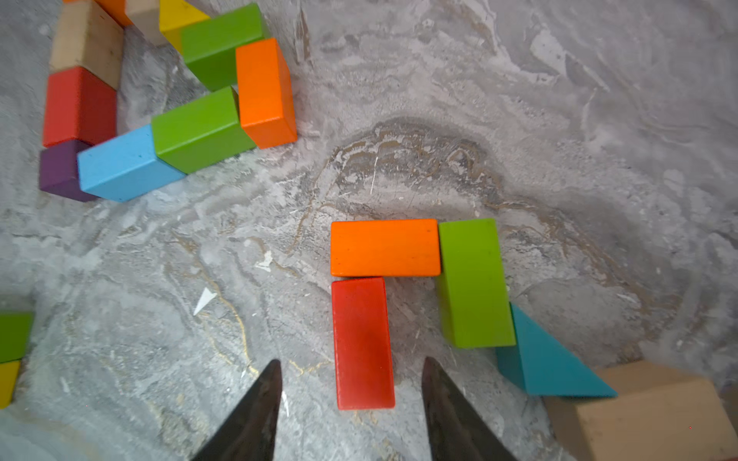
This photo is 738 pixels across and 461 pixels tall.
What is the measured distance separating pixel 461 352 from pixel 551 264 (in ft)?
0.25

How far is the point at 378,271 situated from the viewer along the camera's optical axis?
141 mm

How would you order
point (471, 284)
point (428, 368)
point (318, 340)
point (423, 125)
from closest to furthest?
1. point (428, 368)
2. point (471, 284)
3. point (318, 340)
4. point (423, 125)

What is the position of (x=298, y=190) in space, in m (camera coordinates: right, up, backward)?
(-0.040, 0.025, -0.187)

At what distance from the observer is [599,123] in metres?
0.17

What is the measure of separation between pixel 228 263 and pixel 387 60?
0.608 ft

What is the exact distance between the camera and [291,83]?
20.5cm

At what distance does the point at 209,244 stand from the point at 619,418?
0.808 feet

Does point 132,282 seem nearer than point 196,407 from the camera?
No

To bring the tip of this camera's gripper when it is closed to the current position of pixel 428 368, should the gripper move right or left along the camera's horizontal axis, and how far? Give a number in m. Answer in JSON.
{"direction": "right", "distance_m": 0.025}

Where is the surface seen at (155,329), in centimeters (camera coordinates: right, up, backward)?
(-13.8, -6.6, -17.9)

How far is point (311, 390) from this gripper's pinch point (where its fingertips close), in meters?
0.08

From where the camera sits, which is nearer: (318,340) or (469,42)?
(318,340)

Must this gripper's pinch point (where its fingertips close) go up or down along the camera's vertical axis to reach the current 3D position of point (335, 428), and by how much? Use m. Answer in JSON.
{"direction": "down", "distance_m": 0.062}

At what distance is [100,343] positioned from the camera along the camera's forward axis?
0.596 feet

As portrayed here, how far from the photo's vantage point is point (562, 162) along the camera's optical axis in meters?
0.17

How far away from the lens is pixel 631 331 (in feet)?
0.48

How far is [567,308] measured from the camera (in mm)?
153

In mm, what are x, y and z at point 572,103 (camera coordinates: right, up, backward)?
(150, 79, -176)

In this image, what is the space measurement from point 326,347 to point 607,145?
0.22 metres

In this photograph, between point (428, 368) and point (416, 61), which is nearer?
point (428, 368)

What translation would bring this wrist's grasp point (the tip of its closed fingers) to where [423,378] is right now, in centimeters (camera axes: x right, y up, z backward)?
(2.5, -0.2, 0.0)

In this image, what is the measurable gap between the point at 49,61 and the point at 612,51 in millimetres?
473

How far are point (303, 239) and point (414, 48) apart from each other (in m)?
0.16

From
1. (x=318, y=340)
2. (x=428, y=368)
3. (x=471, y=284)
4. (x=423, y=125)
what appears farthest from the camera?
(x=423, y=125)

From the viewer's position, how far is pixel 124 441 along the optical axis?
0.17 m

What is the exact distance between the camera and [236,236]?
0.18 m
